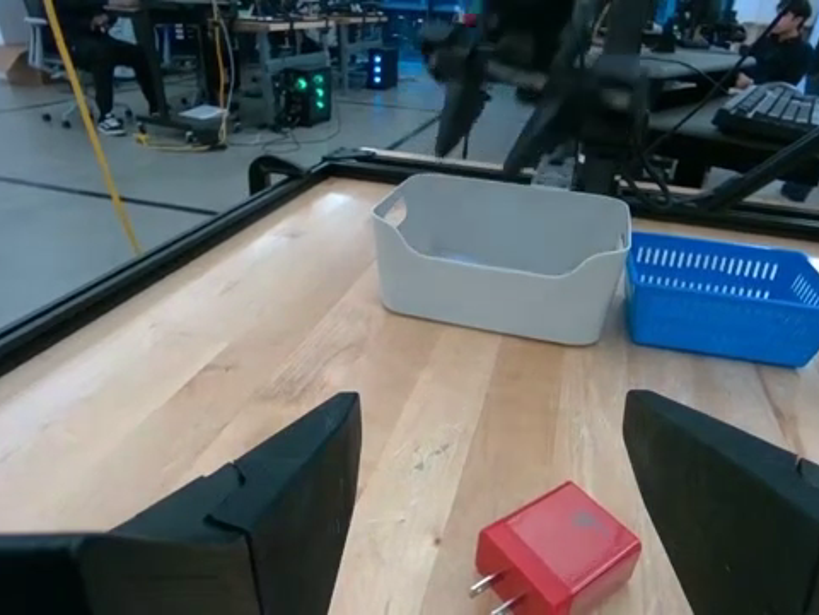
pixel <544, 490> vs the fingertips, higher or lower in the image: lower
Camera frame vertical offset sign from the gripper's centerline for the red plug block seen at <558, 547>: down
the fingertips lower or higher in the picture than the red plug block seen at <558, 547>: higher
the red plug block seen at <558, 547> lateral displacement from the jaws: right 3.9 cm
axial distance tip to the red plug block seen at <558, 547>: 8.7 cm
